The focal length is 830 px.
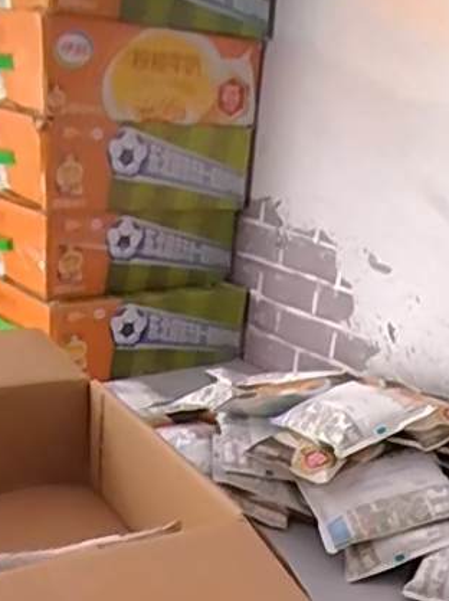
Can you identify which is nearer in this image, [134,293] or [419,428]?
[419,428]

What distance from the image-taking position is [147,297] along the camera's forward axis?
1.14 metres

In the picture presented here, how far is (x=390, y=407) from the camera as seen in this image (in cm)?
72.4

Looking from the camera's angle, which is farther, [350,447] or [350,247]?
[350,247]

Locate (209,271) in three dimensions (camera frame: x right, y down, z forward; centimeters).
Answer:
(-2.1, -3.7, 120.7)

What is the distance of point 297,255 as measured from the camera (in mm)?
1114

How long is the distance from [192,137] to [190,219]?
114 mm

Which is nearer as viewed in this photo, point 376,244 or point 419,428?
point 419,428

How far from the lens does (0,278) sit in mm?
1165

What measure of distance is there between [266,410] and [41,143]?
1.360 feet

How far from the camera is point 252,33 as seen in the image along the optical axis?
3.604 feet

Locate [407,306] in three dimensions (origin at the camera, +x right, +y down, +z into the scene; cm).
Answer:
(21.4, 0.9, 97.4)

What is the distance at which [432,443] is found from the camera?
0.72m

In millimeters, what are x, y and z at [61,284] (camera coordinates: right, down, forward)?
(-203, -16, 1061)

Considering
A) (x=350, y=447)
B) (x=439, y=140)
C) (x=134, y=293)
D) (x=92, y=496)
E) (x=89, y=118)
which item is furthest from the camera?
(x=134, y=293)

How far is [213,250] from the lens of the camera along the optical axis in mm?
1199

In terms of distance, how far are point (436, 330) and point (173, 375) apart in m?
0.39

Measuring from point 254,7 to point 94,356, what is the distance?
0.47 metres

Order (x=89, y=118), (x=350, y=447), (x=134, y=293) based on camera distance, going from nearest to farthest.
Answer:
1. (x=350, y=447)
2. (x=89, y=118)
3. (x=134, y=293)

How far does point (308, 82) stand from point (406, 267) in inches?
10.73

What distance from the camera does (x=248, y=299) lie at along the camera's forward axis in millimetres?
1207

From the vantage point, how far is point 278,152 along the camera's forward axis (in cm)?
114.3

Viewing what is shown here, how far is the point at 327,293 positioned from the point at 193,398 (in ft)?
0.79
